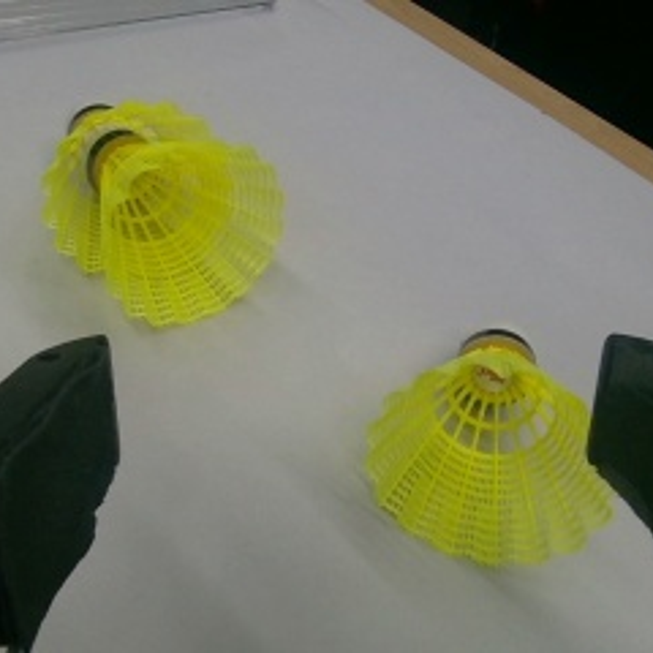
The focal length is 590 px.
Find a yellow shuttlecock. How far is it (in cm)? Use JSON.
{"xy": [164, 197], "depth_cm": 22.2}
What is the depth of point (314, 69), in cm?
35.3
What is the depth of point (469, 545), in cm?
17.2
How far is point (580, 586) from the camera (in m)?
0.175
